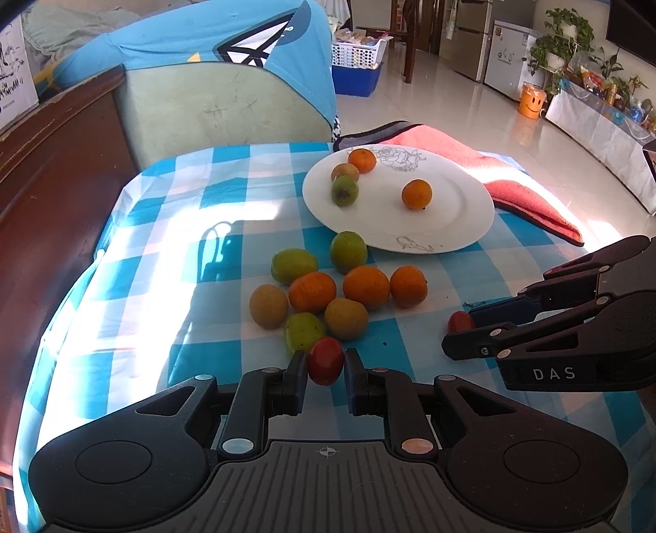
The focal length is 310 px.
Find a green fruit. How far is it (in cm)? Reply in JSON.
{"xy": [290, 263], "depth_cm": 22.4}
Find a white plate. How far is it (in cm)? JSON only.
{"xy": [458, 215], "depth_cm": 28.6}
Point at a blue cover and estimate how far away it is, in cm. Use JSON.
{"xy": [283, 37], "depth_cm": 29.6}
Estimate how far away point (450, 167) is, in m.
0.34
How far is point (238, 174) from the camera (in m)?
0.36
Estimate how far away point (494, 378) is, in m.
0.18
